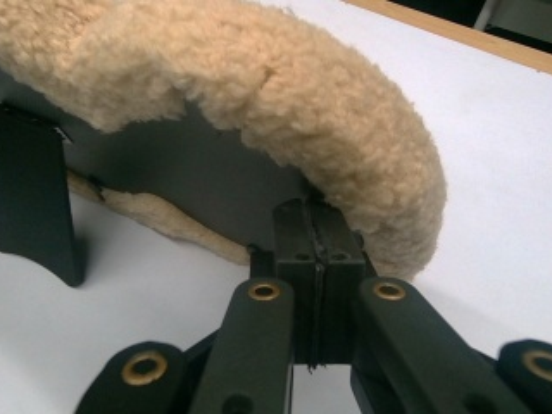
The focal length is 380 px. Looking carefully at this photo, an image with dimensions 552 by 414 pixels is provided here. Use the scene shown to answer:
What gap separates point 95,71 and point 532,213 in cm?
24.4

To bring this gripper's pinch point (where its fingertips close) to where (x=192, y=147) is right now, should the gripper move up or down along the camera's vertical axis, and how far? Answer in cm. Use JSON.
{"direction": "up", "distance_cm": 2.3}

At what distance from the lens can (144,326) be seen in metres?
0.160

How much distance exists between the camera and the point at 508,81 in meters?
0.331

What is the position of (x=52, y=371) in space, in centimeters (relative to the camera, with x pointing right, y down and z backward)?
(-8.7, 6.4, -14.5)

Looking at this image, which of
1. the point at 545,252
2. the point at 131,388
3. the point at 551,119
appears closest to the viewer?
the point at 131,388

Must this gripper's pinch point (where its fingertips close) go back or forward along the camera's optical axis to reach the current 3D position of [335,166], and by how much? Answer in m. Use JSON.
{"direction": "back", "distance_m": 0.020}

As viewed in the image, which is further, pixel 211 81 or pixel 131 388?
pixel 211 81

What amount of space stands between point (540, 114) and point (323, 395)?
28.8cm

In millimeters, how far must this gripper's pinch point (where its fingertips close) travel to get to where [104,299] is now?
106

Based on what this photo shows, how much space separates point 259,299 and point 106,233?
14.5 cm

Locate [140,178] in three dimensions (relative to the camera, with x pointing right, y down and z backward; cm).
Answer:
(-5.9, -1.2, -16.3)

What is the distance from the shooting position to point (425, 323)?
64mm

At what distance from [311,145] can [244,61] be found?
0.025 m

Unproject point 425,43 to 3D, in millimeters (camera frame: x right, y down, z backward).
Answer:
(146, -160, -367)

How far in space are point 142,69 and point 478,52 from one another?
37.6cm

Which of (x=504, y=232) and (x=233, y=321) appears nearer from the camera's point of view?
(x=233, y=321)

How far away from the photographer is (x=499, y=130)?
11.07 inches

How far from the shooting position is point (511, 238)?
0.212 m

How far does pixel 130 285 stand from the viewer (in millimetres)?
171

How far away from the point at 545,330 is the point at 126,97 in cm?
20.4

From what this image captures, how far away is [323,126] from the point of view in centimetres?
8.6

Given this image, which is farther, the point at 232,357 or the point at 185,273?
the point at 185,273

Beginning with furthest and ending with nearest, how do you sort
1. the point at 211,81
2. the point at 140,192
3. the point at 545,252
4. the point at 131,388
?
the point at 545,252 > the point at 140,192 > the point at 211,81 > the point at 131,388

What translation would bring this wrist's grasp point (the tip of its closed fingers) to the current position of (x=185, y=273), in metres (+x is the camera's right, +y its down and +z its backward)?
(-0.051, 0.025, -0.066)

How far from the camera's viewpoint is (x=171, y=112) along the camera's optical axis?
0.103 m

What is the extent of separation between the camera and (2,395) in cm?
13.7
